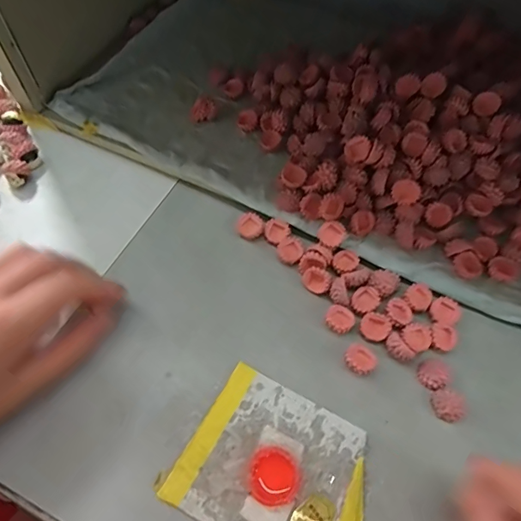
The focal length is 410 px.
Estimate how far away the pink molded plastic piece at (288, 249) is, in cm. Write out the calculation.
Opposite edges: (290, 236), (290, 265)
Real span ≈ 2.3 cm
Span in pixels = 265 − 236 = 29 px
Distance = focal length × real span ÷ span in pixels = 410 × 2.3 ÷ 29 = 32.5 cm
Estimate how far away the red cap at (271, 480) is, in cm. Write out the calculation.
Opposite edges: (274, 445), (274, 507)
Real span ≈ 3.6 cm
Span in pixels = 507 − 445 = 62 px
Distance = focal length × real span ÷ span in pixels = 410 × 3.6 ÷ 62 = 23.8 cm
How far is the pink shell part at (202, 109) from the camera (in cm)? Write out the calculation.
Opposite edges: (190, 110), (217, 110)
Real span ≈ 2.4 cm
Span in pixels = 217 − 190 = 27 px
Distance = focal length × real span ÷ span in pixels = 410 × 2.4 ÷ 27 = 36.4 cm
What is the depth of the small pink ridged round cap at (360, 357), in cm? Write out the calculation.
Opposite edges: (346, 349), (373, 370)
Real span ≈ 2.3 cm
Span in pixels = √((373 − 346)² + (370 − 349)²) = 34 px
Distance = focal length × real span ÷ span in pixels = 410 × 2.3 ÷ 34 = 27.7 cm
